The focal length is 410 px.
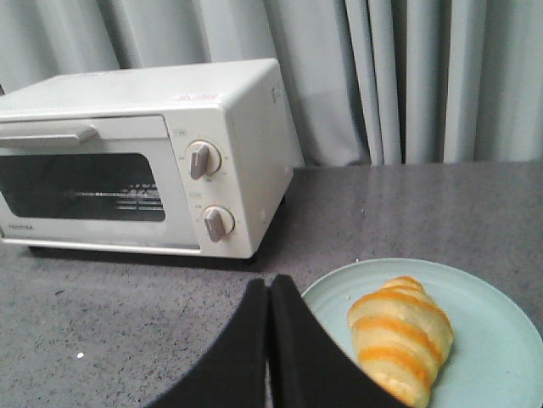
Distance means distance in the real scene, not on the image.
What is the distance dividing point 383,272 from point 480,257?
0.373ft

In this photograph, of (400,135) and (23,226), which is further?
(400,135)

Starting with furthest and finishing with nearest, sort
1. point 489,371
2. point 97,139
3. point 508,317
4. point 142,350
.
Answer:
point 97,139, point 142,350, point 508,317, point 489,371

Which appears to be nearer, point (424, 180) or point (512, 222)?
point (512, 222)

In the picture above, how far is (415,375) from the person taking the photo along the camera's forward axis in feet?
0.983

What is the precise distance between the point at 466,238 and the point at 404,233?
2.68 inches

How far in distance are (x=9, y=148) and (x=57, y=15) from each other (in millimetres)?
349

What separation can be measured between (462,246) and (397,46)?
32.9 centimetres

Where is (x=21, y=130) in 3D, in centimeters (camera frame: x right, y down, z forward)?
(-27.3, -7.0, 45.3)

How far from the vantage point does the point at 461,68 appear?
0.609 meters

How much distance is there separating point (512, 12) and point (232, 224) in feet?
1.644

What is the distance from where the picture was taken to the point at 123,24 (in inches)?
28.17

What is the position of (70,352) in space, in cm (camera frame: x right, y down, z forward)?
(-19.9, 15.3, 40.9)

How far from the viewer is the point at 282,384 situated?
0.234 feet

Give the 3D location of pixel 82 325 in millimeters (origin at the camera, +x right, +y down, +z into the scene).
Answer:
(-201, 137, 439)

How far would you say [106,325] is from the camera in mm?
436

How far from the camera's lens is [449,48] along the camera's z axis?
61.3 centimetres

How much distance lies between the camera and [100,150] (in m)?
0.444

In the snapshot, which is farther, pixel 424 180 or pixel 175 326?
pixel 424 180

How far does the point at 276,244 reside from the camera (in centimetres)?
52.3

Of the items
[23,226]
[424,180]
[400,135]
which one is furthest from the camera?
[400,135]

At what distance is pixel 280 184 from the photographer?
0.544 meters

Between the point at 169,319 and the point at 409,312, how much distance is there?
9.46 inches
